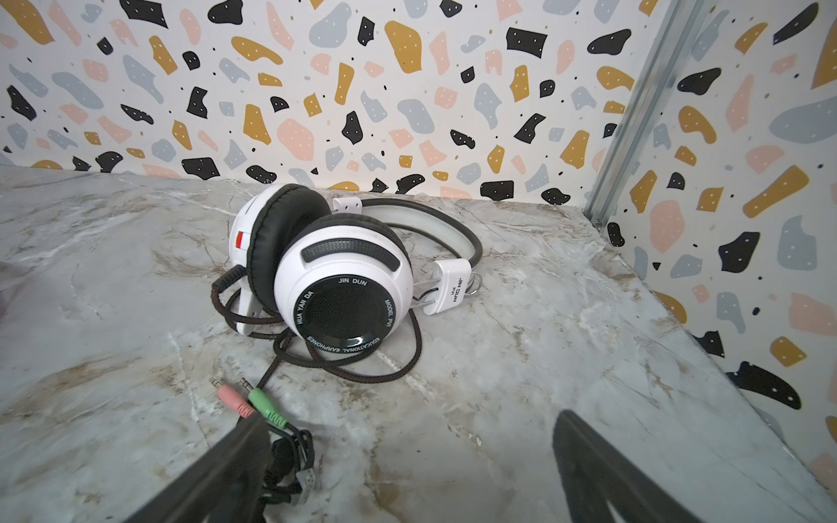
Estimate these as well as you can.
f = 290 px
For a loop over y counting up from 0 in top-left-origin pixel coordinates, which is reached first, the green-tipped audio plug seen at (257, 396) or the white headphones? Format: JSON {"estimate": "the white headphones"}
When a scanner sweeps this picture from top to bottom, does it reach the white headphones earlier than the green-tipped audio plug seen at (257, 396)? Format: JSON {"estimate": "yes"}
